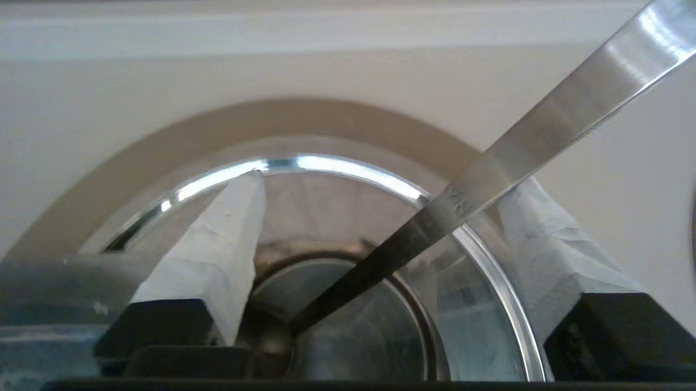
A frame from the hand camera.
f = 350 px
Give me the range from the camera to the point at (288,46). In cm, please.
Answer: approx. 23.2 cm
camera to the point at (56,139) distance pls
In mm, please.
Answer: approx. 208 mm
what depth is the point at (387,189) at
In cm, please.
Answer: approx. 19.0 cm
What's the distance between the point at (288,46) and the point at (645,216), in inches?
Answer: approx. 9.2 in
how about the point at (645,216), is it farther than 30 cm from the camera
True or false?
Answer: false
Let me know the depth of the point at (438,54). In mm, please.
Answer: approx. 231 mm
